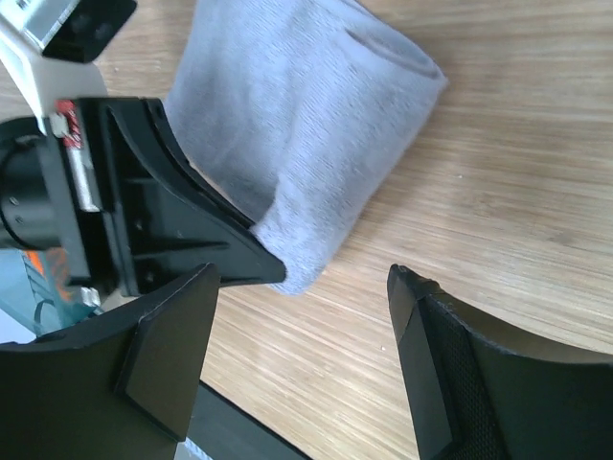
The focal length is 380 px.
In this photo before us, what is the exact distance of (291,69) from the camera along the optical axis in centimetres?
20.7

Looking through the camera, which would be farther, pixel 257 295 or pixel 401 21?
pixel 257 295

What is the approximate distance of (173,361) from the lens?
103mm

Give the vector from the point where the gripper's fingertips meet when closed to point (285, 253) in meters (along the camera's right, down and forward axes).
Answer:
(-0.009, -0.005, 0.048)

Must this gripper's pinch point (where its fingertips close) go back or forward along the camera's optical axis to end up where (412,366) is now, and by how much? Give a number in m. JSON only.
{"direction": "back", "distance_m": 0.030}

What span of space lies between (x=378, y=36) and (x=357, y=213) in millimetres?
84

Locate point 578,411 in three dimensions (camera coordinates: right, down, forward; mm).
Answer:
(37, 25, 51)

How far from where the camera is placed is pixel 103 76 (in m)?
0.342

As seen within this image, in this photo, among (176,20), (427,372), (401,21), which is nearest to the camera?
(427,372)

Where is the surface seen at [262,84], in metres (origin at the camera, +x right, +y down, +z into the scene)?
(-0.027, -0.086, 0.222)

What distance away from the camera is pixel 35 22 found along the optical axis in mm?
152

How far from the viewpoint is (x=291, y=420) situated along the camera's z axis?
0.325 meters

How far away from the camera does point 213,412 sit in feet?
1.325

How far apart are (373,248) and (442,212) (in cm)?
4.8

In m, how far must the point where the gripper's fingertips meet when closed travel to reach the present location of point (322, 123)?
0.068

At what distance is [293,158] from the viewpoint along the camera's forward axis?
0.587 feet

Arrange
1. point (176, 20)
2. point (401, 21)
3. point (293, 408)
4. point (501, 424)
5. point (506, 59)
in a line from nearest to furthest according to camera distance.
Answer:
point (501, 424) < point (506, 59) < point (401, 21) < point (176, 20) < point (293, 408)

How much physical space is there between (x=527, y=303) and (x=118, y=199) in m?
0.201

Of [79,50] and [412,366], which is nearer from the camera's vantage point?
[412,366]

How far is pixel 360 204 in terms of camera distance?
18.8 centimetres

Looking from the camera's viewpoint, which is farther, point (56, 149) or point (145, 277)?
point (145, 277)

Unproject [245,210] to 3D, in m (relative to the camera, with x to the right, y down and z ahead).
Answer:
(-0.041, -0.013, 0.247)

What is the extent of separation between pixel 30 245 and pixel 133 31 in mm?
196

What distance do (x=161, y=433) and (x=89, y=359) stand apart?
0.143 ft

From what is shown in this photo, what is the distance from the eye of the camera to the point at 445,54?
0.552ft

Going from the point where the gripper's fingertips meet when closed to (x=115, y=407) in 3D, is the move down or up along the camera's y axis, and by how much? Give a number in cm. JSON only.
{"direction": "down", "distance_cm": 1.7}

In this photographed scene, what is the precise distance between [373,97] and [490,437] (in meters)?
0.125
